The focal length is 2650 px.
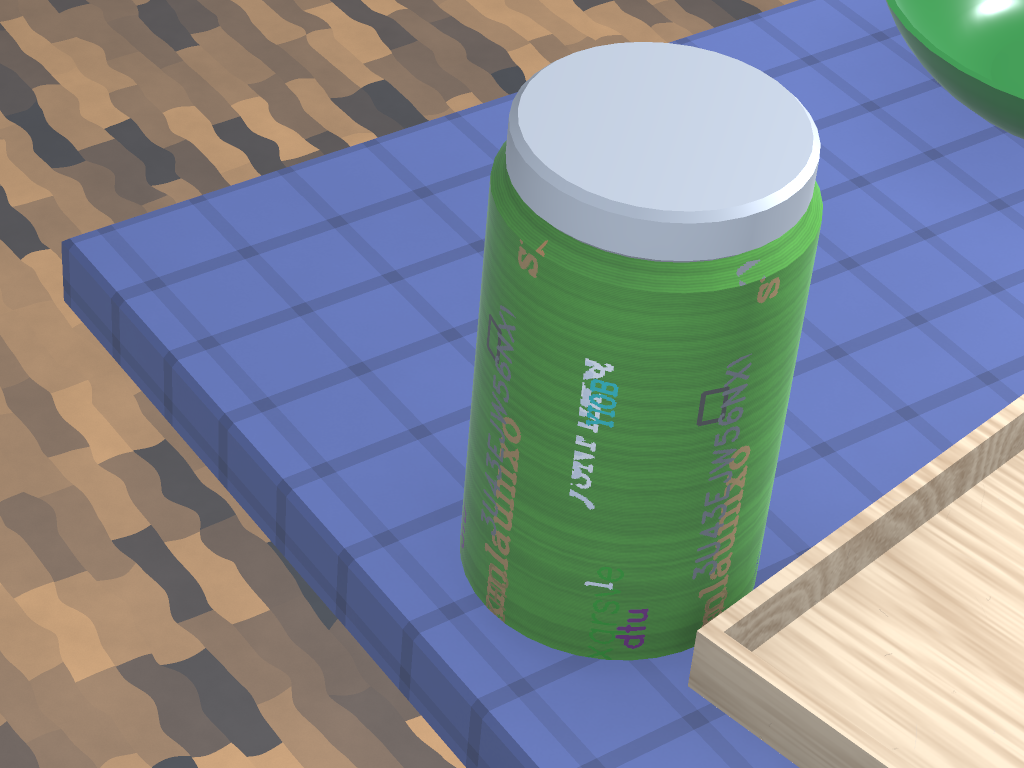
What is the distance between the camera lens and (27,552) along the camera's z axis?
173.9cm

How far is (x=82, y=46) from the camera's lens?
220.2 cm

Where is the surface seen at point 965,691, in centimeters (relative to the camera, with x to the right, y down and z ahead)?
(12.1, 8.2, 70.4)

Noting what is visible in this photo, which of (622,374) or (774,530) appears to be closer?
(622,374)

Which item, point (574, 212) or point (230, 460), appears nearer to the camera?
point (574, 212)

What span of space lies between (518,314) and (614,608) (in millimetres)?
90

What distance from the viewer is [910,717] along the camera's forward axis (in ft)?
2.281

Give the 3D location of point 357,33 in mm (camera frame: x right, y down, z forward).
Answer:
(-131, -298, 2248)

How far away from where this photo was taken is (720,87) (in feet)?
2.150

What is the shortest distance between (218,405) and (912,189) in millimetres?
257

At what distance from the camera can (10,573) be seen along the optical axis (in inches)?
67.83

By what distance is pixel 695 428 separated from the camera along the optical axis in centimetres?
65.3

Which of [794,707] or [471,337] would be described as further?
[471,337]

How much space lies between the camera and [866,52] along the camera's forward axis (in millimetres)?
953

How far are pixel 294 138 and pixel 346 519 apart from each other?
1403 millimetres

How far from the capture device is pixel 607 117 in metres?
0.642

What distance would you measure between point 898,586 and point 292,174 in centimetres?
25.8

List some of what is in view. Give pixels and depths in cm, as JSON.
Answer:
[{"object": "jar", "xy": [636, 344], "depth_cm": 63.3}]
